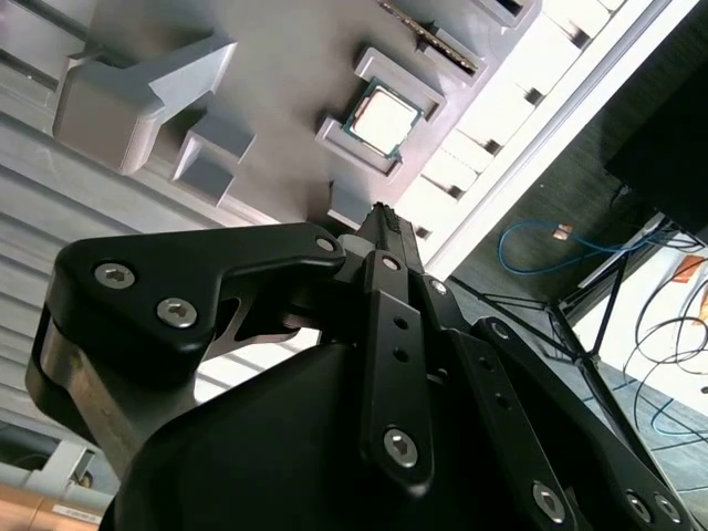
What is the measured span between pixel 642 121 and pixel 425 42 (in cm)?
116.8

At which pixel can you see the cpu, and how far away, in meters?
(386, 121), 0.270 meters

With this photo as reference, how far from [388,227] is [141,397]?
10.6 centimetres

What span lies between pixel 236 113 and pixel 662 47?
3.906 feet

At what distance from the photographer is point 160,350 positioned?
2.74 inches

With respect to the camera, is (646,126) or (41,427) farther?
(646,126)

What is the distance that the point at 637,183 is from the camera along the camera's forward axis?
1.066m

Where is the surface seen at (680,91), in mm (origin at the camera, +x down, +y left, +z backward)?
(-423, -814, -1076)

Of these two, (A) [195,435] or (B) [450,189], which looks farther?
(B) [450,189]

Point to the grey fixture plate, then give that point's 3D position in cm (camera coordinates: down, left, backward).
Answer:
[289, 100], at (-10.2, 4.0, -27.7)

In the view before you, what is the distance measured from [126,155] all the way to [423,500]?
5.72 inches

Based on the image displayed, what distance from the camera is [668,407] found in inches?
66.14

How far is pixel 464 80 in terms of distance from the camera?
24.9 centimetres

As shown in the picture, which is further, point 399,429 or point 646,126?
point 646,126

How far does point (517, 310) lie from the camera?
1422 millimetres

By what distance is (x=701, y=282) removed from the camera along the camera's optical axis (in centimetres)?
124.1

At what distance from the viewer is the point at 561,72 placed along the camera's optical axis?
0.900ft

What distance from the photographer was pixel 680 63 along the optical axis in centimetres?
105.8

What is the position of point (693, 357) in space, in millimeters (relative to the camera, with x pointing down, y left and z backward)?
(313, -1109, -1412)
